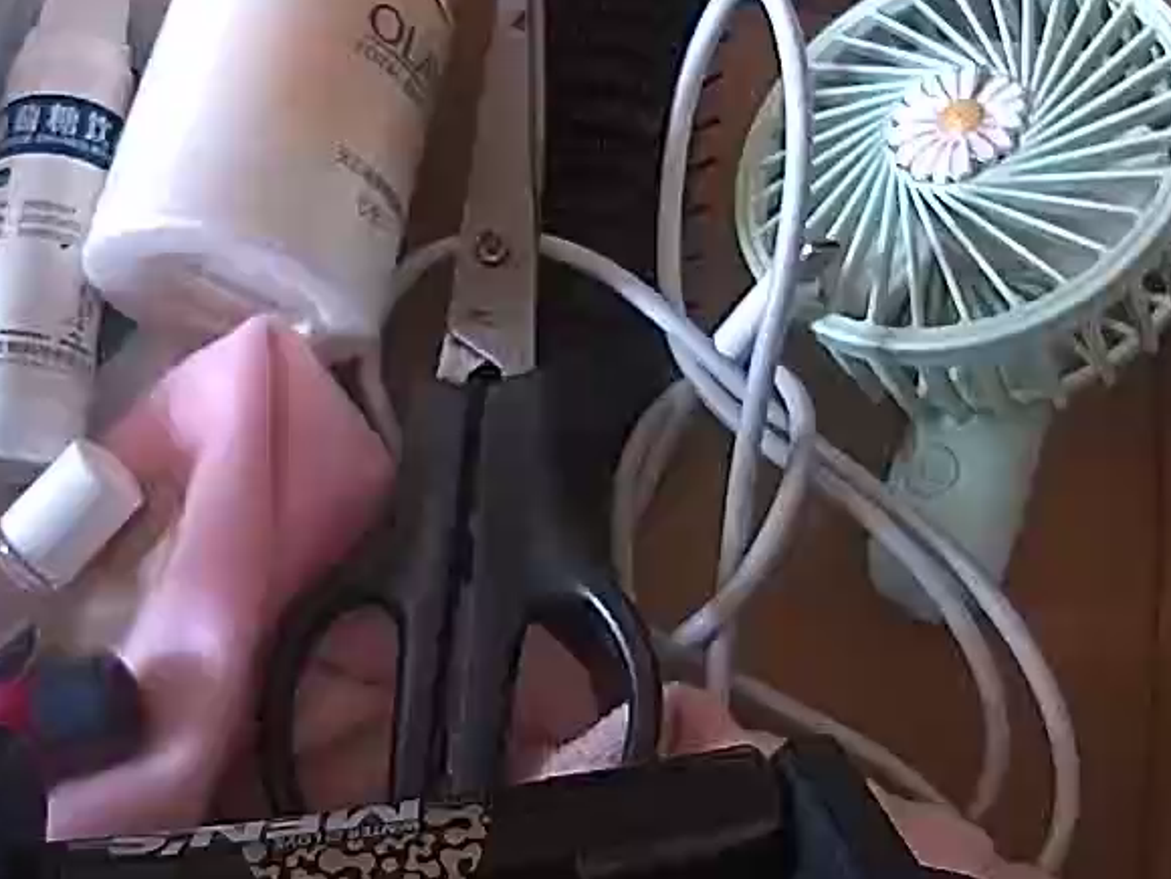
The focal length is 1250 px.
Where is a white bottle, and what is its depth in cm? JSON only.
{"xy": [299, 106], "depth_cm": 17.6}
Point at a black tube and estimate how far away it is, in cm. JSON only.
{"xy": [410, 861], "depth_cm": 10.1}
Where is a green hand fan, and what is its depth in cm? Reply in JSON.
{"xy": [996, 186], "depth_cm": 16.7}
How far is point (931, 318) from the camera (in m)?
0.17
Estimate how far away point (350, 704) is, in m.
0.17
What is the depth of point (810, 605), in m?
0.19
